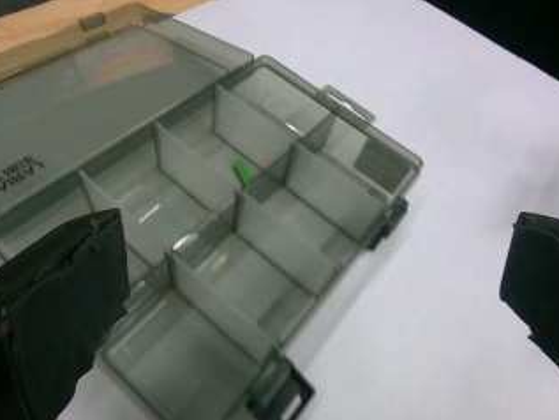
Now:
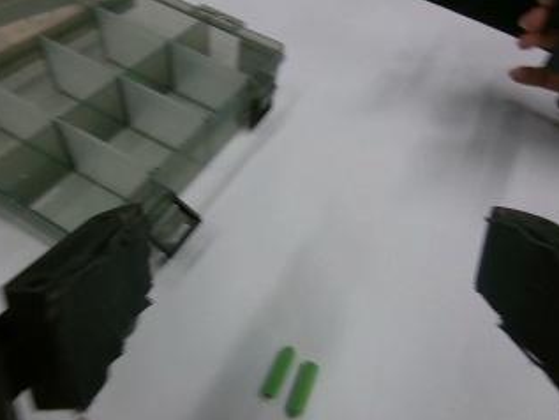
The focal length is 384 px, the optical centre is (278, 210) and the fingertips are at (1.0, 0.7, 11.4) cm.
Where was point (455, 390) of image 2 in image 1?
out of view
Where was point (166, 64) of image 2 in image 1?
[286, 164]
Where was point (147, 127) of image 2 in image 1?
[254, 237]
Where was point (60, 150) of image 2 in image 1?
[165, 271]
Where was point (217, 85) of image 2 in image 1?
[342, 199]
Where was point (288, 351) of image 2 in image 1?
out of view
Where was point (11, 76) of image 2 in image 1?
[118, 163]
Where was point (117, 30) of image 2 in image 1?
[234, 113]
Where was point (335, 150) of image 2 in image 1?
[460, 285]
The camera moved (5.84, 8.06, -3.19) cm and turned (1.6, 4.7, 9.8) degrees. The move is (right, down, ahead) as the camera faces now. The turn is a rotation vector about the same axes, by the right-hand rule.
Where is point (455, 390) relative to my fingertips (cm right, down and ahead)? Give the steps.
Match in image 1: out of view, so can't triangulate
Depth ≈ 19.6 cm
Right of the camera = (x − centre x) × depth ÷ focal length = (455 − 278) × 19.6 ÷ 384 = 9.0 cm
Down from the camera = (y − centre y) × depth ÷ focal length = (390 − 210) × 19.6 ÷ 384 = 9.2 cm
Offset = (right, down, depth) − fingertips = (9.0, 9.2, 19.6) − (1.0, 0.7, 11.4) = (8.0, 8.5, 8.2) cm
Would the fingertips close on that exact spot? no
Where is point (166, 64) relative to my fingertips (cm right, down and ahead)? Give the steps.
Match in image 1: (286, 164)
Lens distortion: small
Without the rotation = (286, 164) rotated by (-1.6, -4.7, -9.8) degrees = (248, 177)
Parallax in y = 177 − 64 = 113 px
Pixels from centre = 177 − 210 = -33 px
Depth = (focal length × move down − pixels from centre × move ahead) ÷ parallax = (384 × 8.06 − (-33) × (-3.19)) ÷ 113 = (3095.04 − 105.27) ÷ 113 = 2989.77 ÷ 113 = 26.5 cm
Right of the camera = (x − centre x) × depth ÷ focal length = (166 − 278) × 26.5 ÷ 384 = -7.7 cm
Down from the camera = (y − centre y) × depth ÷ focal length = (64 − 210) × 26.5 ÷ 384 = -10.1 cm
Offset = (right, down, depth) − fingertips = (-7.7, -10.1, 26.5) − (1.0, 0.7, 11.4) = (-8.7, -10.8, 15.1) cm
Would the fingertips close on that exact spot? no
